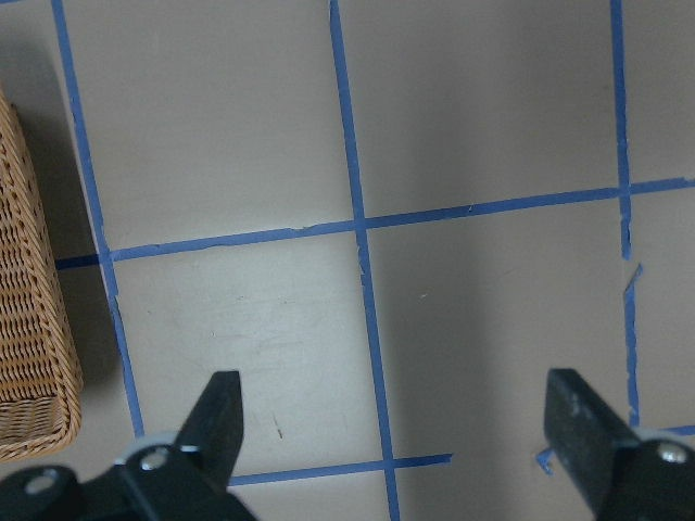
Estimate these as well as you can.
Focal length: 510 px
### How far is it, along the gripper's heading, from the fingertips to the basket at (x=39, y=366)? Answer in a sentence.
The forward offset of the basket at (x=39, y=366) from the gripper's fingertips along the approach axis is 28.1 cm.

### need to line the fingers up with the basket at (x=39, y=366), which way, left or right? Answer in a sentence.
In this image, the basket at (x=39, y=366) sits on the gripper's left.

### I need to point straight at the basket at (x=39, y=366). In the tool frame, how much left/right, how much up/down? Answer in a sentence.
The in-plane displacement from the gripper axis to the basket at (x=39, y=366) amounts to 30.9 cm left and 12.2 cm down.

